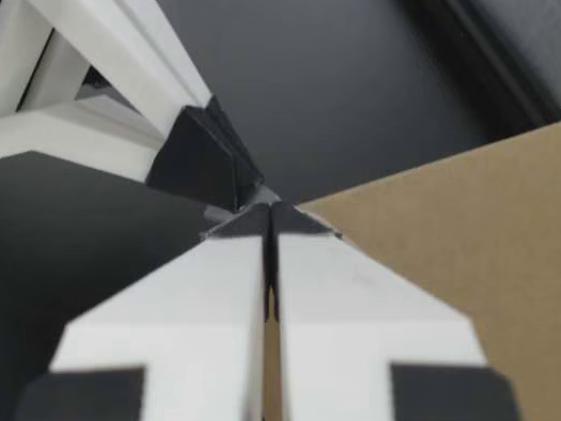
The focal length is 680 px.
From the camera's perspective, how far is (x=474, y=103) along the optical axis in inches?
14.28

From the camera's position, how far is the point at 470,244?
188 mm

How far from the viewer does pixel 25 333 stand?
0.981 feet

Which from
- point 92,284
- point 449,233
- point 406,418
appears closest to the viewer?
point 406,418

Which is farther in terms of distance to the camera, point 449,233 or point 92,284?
point 92,284

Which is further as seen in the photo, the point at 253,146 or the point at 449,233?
the point at 253,146

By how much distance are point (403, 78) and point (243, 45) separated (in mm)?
90

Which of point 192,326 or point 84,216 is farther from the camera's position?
point 84,216

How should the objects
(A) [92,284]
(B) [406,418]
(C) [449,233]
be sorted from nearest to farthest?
(B) [406,418]
(C) [449,233]
(A) [92,284]

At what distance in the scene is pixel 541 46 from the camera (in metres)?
0.348

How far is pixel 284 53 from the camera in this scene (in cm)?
38.1

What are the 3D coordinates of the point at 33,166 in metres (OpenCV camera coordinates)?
(-0.126, -0.023, 0.344)

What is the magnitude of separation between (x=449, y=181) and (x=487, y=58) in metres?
0.176

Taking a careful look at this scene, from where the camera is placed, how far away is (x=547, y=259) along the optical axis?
18.7 centimetres

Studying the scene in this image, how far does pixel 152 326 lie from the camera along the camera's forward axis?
0.068 metres

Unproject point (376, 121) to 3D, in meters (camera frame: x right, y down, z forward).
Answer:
(0.051, -0.047, 0.363)

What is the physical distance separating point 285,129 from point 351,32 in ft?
0.240

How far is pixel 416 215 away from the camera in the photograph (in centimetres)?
19.1

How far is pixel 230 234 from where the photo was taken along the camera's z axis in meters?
0.103

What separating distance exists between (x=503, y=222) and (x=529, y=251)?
0.034ft

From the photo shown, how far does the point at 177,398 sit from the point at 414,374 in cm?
2.1

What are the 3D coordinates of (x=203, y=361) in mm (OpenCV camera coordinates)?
(-7, 14, 63)
